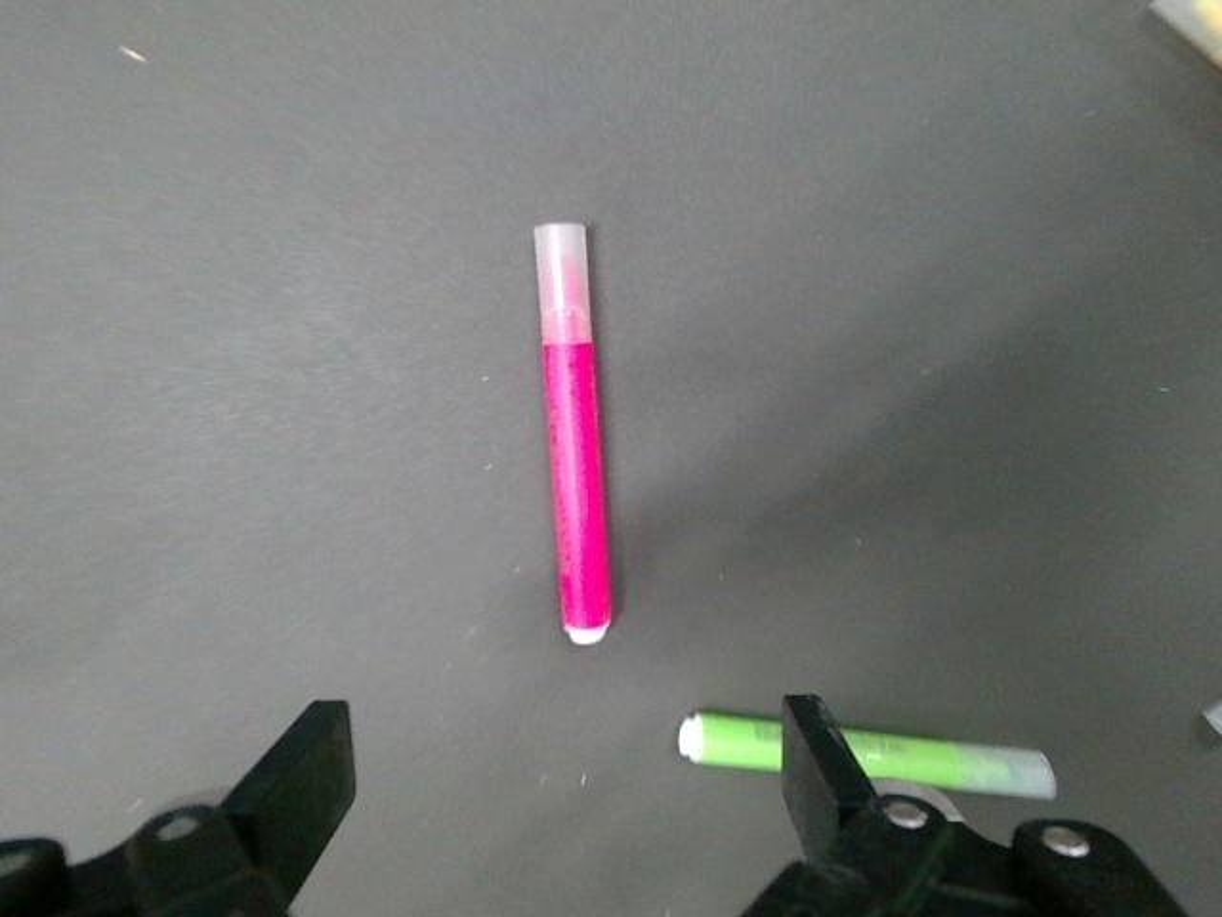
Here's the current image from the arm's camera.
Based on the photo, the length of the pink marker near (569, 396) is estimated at 135 mm.
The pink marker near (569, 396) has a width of 15 mm.
